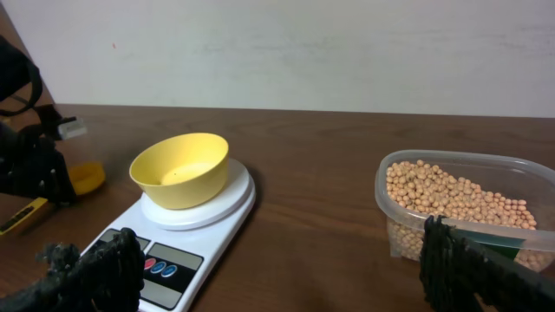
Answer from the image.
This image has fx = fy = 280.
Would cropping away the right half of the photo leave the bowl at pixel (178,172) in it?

Yes.

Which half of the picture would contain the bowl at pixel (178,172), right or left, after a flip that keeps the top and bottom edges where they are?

Right.

